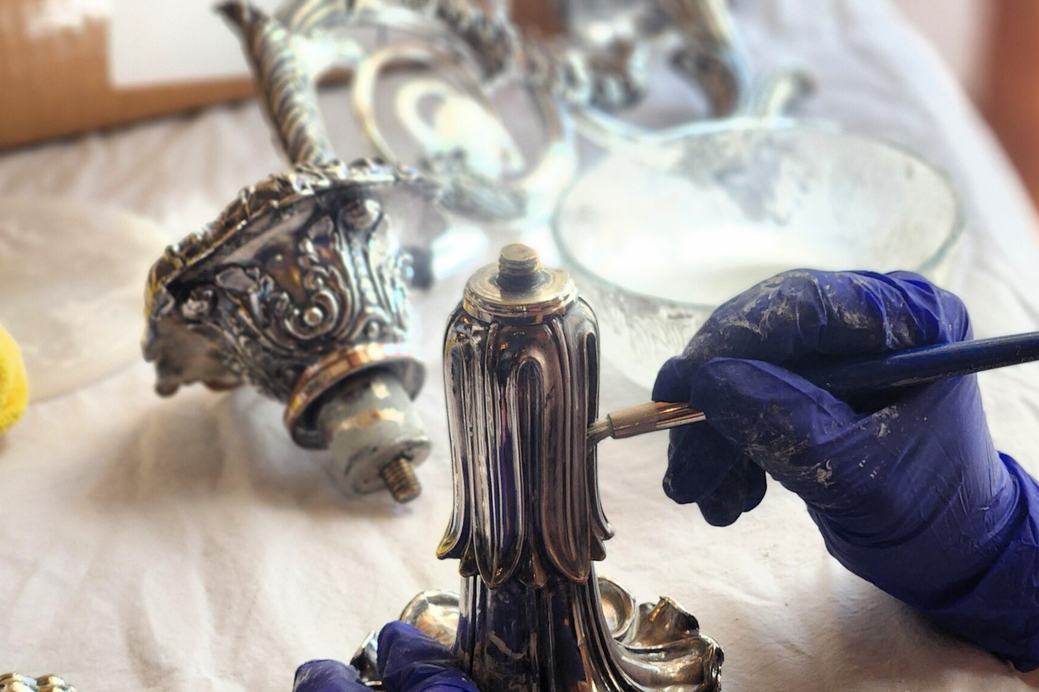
Query: What's the z-distance of the paintbrush at column 952, row 364 from the camera, in m? Use a full sentence.
Result: Along the camera's viewing axis, the paintbrush at column 952, row 364 is 0.556 m out.
Query: Need to know how long the glass bowl at column 742, row 222 is before moving on. Measure in m. Use a full sentence.
Result: The maximum extent of the glass bowl at column 742, row 222 is roughly 0.152 m.
Query: Do you think the glass bowl at column 742, row 222 or the ornate silver sconce piece at column 547, row 532 is closer to the camera? Use a full sentence.
Result: In the depth comparison of the glass bowl at column 742, row 222 and the ornate silver sconce piece at column 547, row 532, the closer one is the ornate silver sconce piece.
Query: Can you measure the glass bowl at column 742, row 222 to the ornate silver sconce piece at column 547, row 532, in m? Use a full sentence.
Result: From the glass bowl at column 742, row 222 to the ornate silver sconce piece at column 547, row 532 it is 0.307 m.
